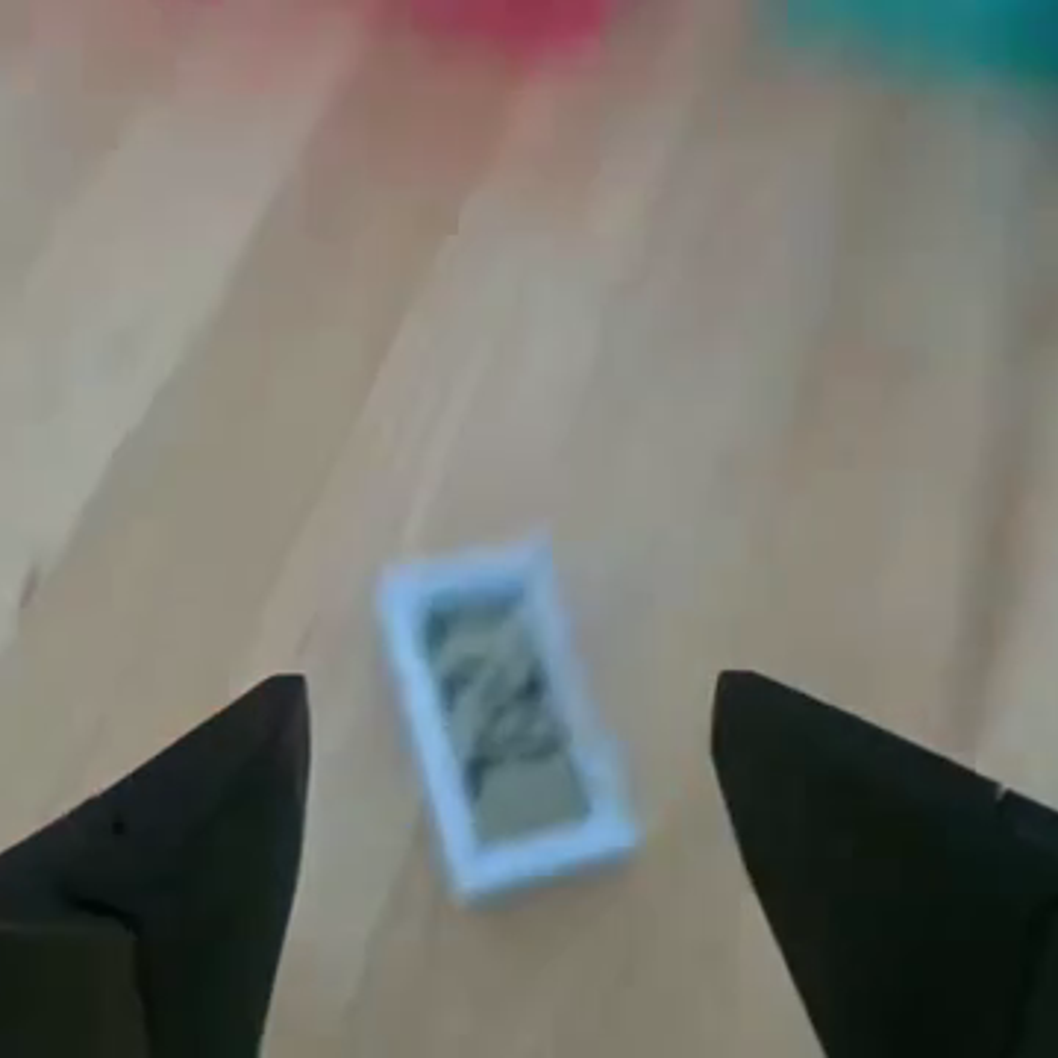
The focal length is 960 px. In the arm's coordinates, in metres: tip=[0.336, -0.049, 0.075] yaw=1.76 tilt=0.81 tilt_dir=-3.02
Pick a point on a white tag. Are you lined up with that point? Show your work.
White tag: at (501, 715)
Where the gripper would land if it went straight down: (446, 819)
Gap right in the image ~ 0.011 m
Gap up in the image ~ 0.019 m
Image right, in the arm's axes = (cos(yaw), sin(yaw)) = (cos(1.76), sin(1.76)) = (-0.188, 0.982)
Image up, in the arm's axes = (-sin(yaw), cos(yaw)) = (-0.982, -0.188)
Move = gap right * image right + gap up * image up = 0.011 * (-0.188, 0.982) + 0.019 * (-0.982, -0.188) = (-0.021, 0.007) m
Target = tip + move = (0.336, -0.049) + (-0.021, 0.007) = (0.315, -0.042) m
Length of the move = sqrt((-0.021)**2 + 0.007**2) = 0.022 m
Lined up (within 0.02 m)? 0.022 >= 0.02, so no
